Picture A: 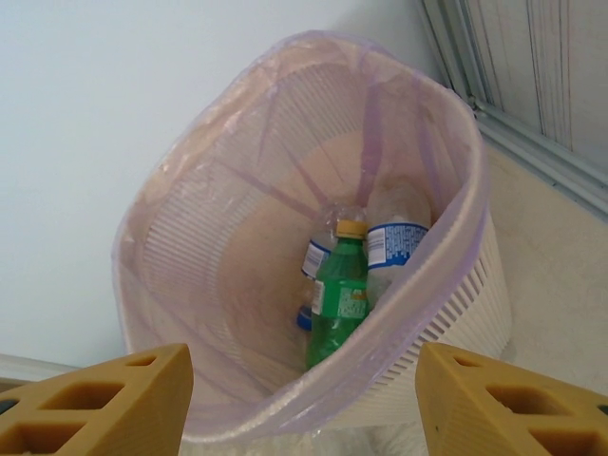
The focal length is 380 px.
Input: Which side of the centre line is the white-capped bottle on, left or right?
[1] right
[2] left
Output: 1
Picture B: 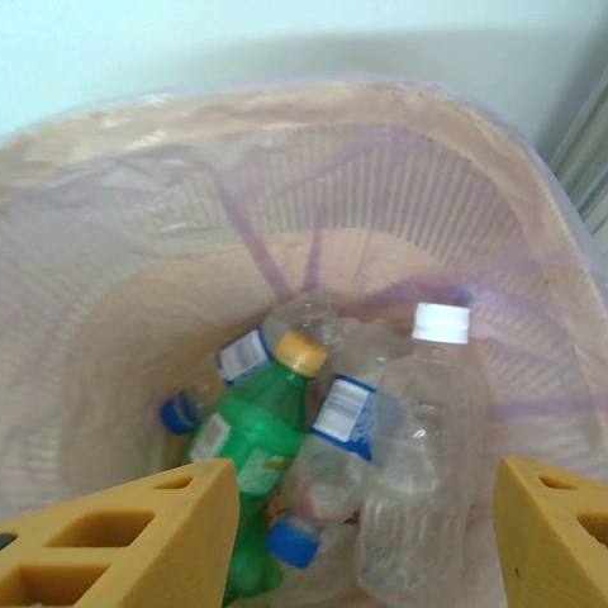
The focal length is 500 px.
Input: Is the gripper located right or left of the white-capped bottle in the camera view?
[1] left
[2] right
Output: 1
